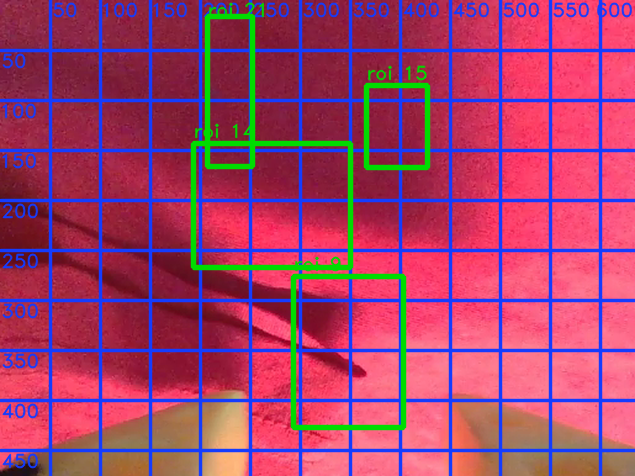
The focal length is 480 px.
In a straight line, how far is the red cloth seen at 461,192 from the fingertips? 5.4 centimeters
